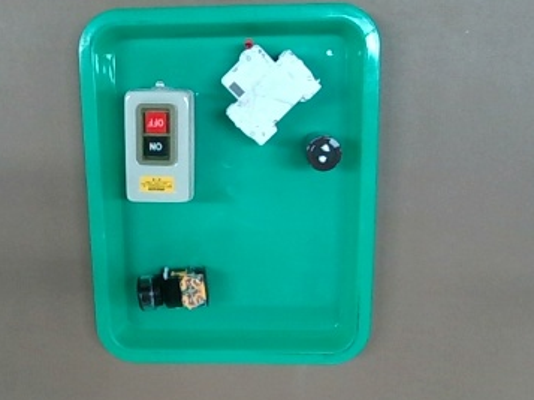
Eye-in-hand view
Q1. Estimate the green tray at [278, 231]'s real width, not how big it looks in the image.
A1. About 26.1 cm, judging by the image.

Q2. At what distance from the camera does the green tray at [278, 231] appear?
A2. It's about 56.2 cm away.

